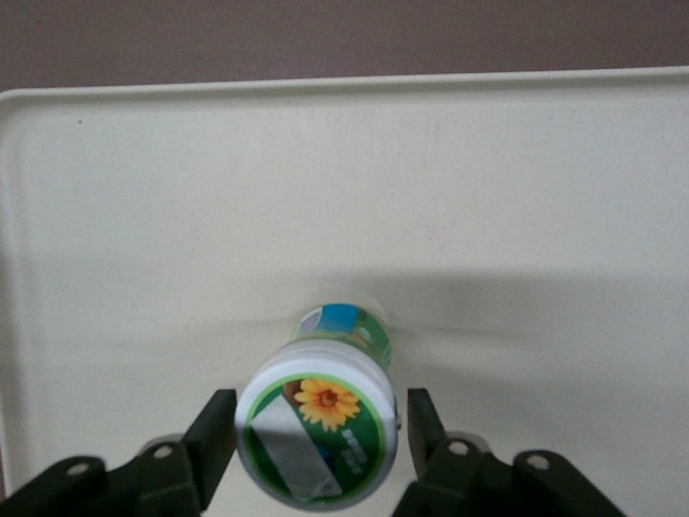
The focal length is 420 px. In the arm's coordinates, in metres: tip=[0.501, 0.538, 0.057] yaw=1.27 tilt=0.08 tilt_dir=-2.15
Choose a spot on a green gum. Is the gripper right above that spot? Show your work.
Green gum: at (317, 431)
Spot straight below the gripper: (323, 401)
Offset right in the image ≈ 0.002 m
Offset up in the image ≈ 0.002 m
Image right, in the arm's axes = (cos(yaw), sin(yaw)) = (cos(1.27), sin(1.27)) = (0.296, 0.955)
Image up, in the arm's axes = (-sin(yaw), cos(yaw)) = (-0.955, 0.296)
Move = offset right · image right + offset up · image up = 0.002 · (0.296, 0.955) + 0.002 · (-0.955, 0.296) = (-0.001, 0.003) m
Goal = tip + move = (0.501, 0.538) + (-0.001, 0.003) = (0.500, 0.541) m
Length of the move = √((-0.001)² + 0.003²) = 0.003 m
Lined up (within 0.02 m)? 0.003 < 0.02, so yes
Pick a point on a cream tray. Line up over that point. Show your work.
Cream tray: at (538, 215)
Spot straight below the gripper: (323, 401)
Offset right in the image ≈ 0.098 m
Offset up in the image ≈ 0.067 m
Image right, in the arm's axes = (cos(yaw), sin(yaw)) = (cos(1.27), sin(1.27)) = (0.296, 0.955)
Image up, in the arm's axes = (-sin(yaw), cos(yaw)) = (-0.955, 0.296)
Move = offset right · image right + offset up · image up = 0.098 · (0.296, 0.955) + 0.067 · (-0.955, 0.296) = (-0.035, 0.113) m
Goal = tip + move = (0.501, 0.538) + (-0.035, 0.113) = (0.466, 0.651) m
Length of the move = √((-0.035)² + 0.113²) = 0.118 m
Lined up before moving (within 0.02 m)? 0.118 ≥ 0.02, so no
